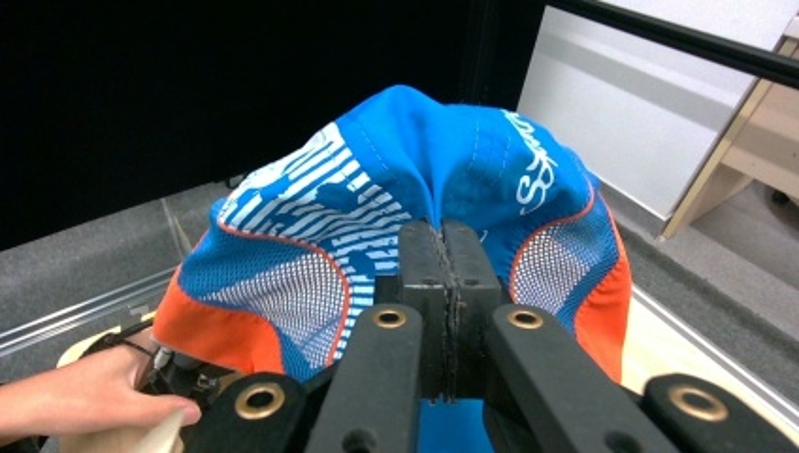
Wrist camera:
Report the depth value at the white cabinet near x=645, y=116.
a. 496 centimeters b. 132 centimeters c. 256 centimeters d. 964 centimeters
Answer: b
